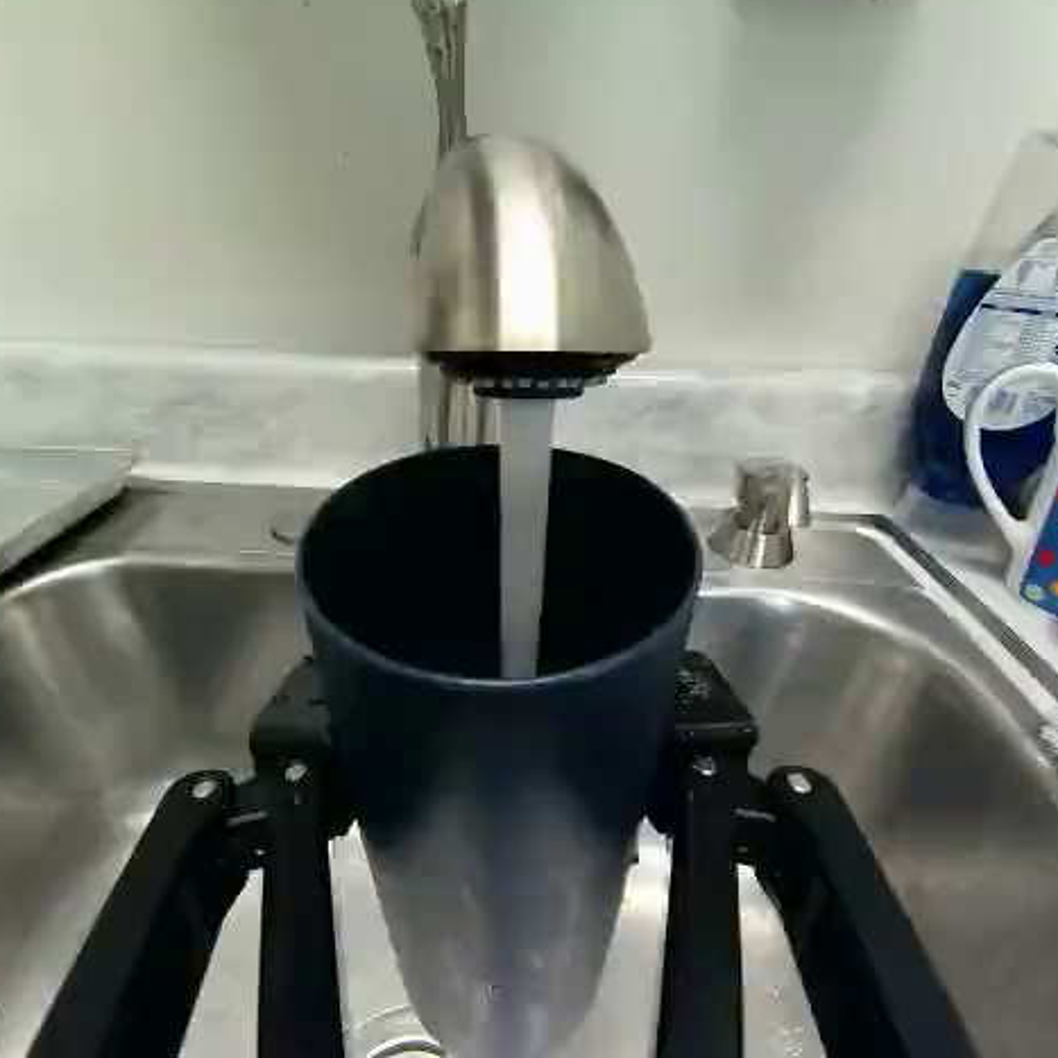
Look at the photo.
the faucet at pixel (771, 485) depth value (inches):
12.6
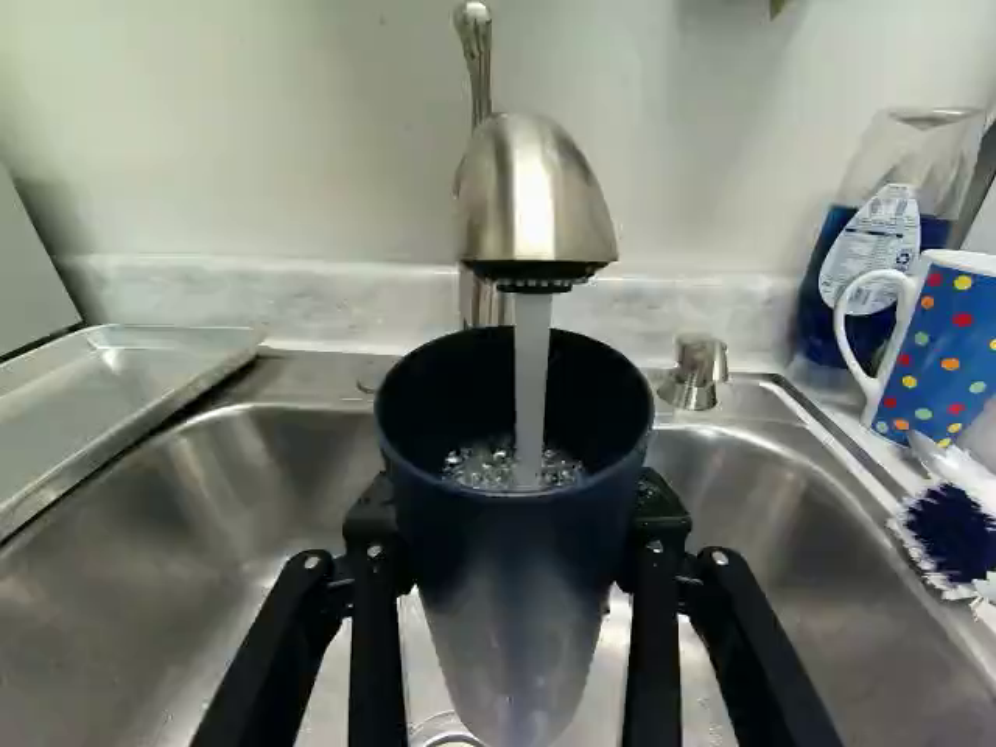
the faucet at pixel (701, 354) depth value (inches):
12.6
